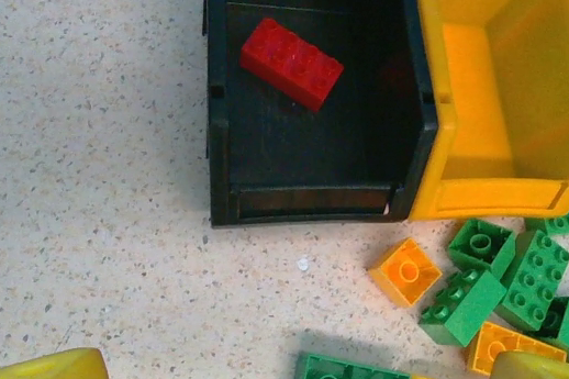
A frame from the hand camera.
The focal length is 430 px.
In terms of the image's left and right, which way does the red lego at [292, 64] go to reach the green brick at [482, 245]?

right

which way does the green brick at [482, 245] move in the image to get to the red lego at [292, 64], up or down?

up

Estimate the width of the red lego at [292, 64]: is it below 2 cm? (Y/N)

N

